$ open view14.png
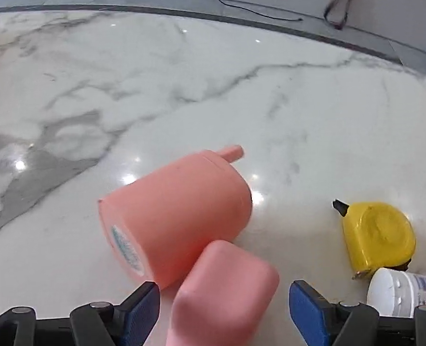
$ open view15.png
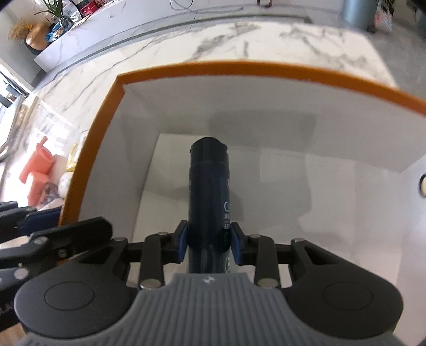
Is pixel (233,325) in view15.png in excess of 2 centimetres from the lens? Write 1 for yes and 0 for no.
1

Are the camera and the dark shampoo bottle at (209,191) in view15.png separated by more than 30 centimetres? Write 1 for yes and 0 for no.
0

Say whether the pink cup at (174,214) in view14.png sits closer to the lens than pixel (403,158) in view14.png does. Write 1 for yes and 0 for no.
1

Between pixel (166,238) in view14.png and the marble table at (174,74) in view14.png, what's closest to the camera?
pixel (166,238) in view14.png

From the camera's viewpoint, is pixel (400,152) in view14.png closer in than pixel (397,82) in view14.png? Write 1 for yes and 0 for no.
1

